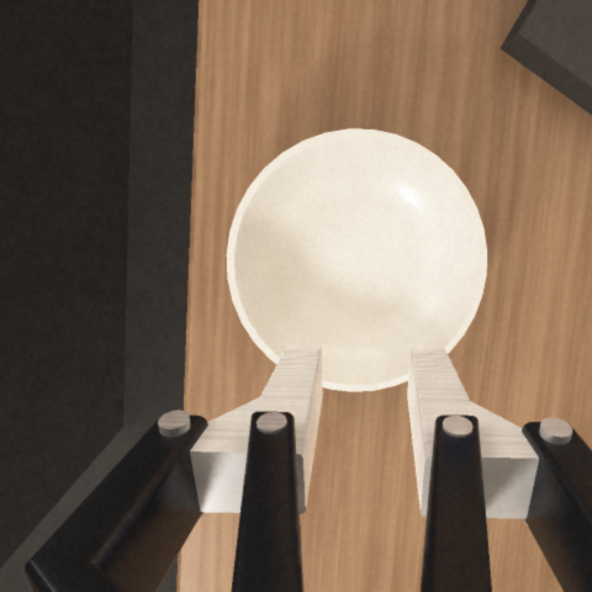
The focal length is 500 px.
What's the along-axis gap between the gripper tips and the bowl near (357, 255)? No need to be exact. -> 134 mm
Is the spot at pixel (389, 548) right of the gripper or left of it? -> Right
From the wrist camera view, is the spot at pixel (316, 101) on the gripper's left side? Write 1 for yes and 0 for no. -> 1
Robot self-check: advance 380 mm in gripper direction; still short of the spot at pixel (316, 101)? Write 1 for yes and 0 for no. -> 0
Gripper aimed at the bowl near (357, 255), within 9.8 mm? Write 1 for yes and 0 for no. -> 0
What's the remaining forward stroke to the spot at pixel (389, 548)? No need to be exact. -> 93 mm
